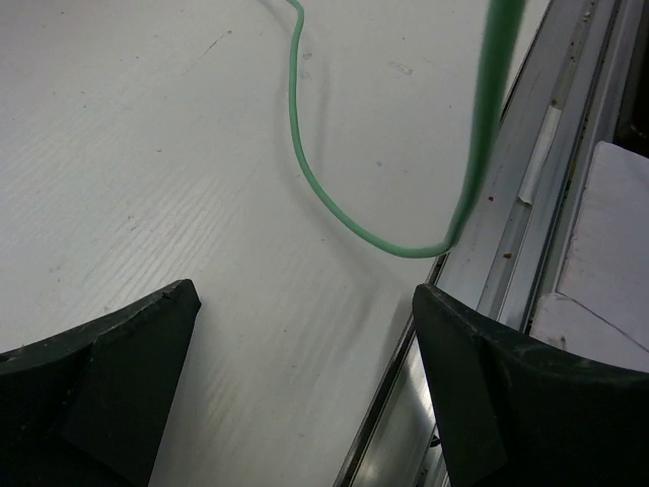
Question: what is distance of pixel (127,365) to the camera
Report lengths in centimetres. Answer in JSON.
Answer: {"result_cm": 9.9}

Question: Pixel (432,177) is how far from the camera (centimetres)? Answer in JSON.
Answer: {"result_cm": 18.4}

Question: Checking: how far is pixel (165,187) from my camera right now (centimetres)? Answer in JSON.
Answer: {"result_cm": 17.6}

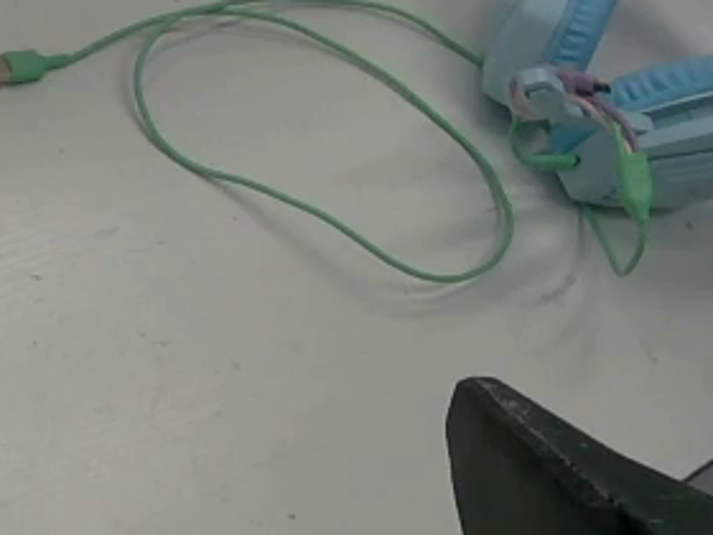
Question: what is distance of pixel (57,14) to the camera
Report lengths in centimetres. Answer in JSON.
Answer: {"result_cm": 46.0}

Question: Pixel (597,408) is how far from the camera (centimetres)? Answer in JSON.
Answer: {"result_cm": 48.9}

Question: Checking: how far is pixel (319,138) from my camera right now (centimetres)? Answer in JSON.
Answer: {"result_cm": 49.4}

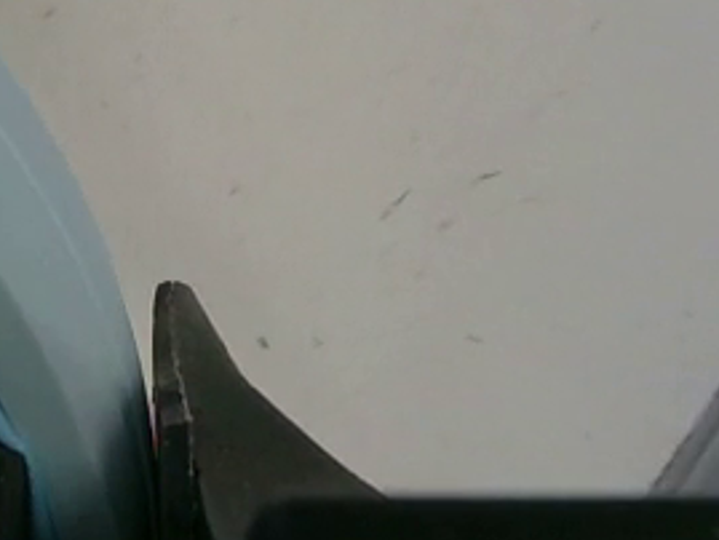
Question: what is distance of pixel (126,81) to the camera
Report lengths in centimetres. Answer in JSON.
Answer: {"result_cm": 30.6}

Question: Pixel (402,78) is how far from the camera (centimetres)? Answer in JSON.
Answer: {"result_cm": 37.0}

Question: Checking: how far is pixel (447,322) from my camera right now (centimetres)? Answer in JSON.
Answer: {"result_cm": 39.7}

